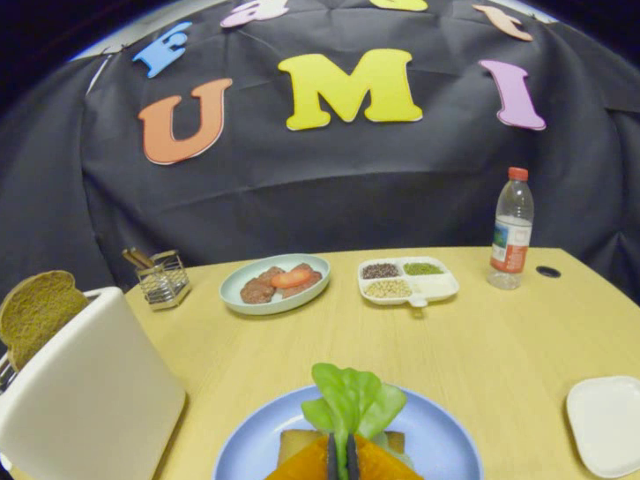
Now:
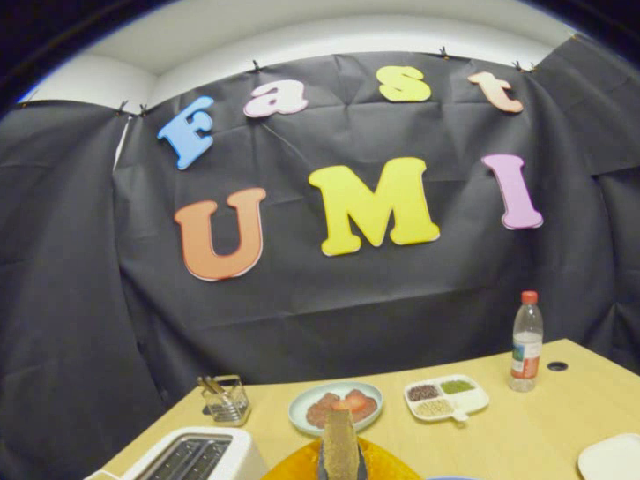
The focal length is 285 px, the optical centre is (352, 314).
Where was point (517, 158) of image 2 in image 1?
[521, 69]
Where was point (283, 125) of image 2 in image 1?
[259, 28]
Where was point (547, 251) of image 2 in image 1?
[548, 160]
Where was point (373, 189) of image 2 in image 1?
[349, 72]
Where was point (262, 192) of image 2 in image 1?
[228, 81]
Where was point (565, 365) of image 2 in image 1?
[558, 273]
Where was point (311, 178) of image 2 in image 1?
[281, 65]
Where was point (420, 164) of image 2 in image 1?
[406, 55]
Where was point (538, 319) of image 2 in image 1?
[527, 204]
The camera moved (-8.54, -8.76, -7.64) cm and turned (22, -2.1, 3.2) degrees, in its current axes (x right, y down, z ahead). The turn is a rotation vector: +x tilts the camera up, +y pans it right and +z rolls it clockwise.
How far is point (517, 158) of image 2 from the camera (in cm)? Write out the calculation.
Same point in image 1: (521, 69)
Lens distortion: too large to triangulate
Estimated depth ≈ 72.0 cm
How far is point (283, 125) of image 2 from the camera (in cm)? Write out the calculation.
Same point in image 1: (259, 28)
Lens distortion: too large to triangulate
Estimated depth ≈ 74.3 cm
